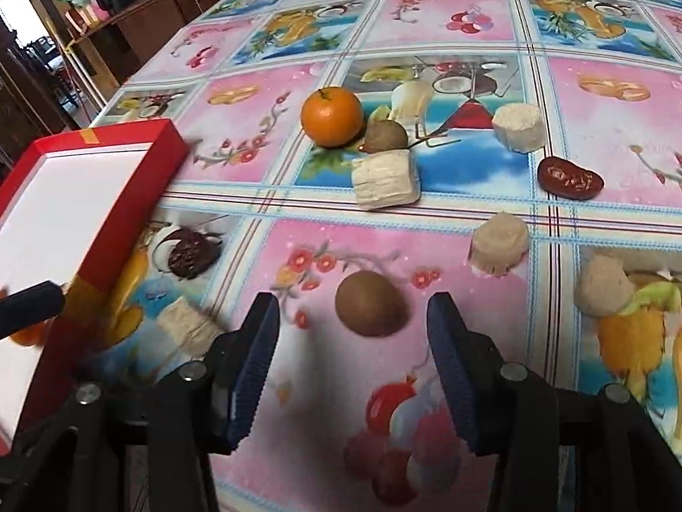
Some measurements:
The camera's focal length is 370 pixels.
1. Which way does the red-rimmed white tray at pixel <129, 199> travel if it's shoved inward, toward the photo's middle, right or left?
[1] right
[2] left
1
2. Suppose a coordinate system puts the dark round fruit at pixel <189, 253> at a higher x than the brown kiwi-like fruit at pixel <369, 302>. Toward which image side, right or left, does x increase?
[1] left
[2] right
1
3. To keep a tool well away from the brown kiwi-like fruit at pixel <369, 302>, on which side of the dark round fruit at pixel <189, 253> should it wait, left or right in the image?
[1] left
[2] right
1
